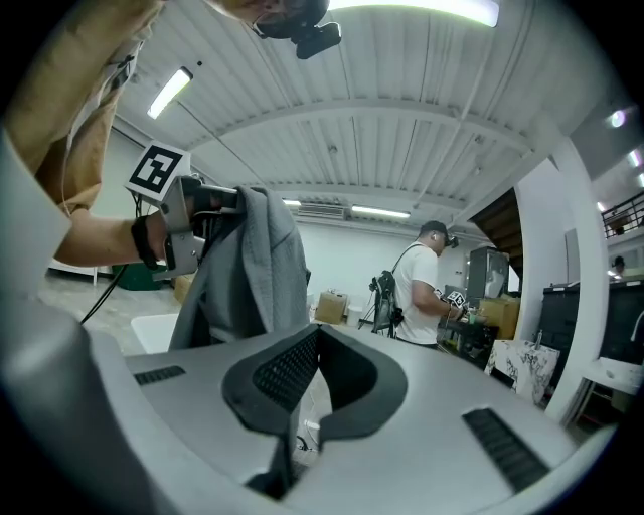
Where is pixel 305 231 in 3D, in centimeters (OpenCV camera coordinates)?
(-49.4, -64.6, 456.5)

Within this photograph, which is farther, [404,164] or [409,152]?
[404,164]

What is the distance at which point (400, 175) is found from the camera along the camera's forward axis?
2.125 metres

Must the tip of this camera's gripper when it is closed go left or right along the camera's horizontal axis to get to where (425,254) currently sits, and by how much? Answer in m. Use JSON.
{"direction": "right", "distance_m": 0.608}

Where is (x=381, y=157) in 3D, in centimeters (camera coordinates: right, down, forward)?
(87.0, -138.2, 189.6)

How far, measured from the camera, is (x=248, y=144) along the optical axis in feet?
6.868

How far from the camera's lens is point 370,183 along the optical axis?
2.571 m

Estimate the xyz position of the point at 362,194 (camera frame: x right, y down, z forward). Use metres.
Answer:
(0.767, -1.091, 2.677)

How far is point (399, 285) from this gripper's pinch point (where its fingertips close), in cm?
90.8

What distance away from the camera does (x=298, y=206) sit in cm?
411.5

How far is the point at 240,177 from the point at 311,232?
242.9cm

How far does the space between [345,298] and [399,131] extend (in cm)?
328.1

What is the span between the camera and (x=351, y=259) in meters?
4.065

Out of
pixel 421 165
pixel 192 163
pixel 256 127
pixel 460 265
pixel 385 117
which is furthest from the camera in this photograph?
pixel 460 265

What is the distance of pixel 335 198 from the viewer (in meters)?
3.410

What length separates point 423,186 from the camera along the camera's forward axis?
2.201 meters

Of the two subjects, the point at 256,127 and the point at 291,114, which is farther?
the point at 256,127

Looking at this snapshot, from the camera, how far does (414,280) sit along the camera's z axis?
768mm

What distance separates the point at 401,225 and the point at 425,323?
3.493 meters

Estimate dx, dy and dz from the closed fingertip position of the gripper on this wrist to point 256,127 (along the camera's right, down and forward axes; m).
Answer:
(-0.826, -1.654, 1.405)

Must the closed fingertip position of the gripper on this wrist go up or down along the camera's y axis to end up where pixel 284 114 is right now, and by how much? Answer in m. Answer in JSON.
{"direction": "up", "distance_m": 1.639}

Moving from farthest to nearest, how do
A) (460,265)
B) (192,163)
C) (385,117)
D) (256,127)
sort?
1. (460,265)
2. (192,163)
3. (256,127)
4. (385,117)

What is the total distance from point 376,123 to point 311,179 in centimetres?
170.9

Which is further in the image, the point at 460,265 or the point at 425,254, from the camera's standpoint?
the point at 460,265

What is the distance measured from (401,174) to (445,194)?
94.7 cm

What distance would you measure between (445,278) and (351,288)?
253.1 centimetres

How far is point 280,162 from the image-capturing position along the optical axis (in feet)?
8.227
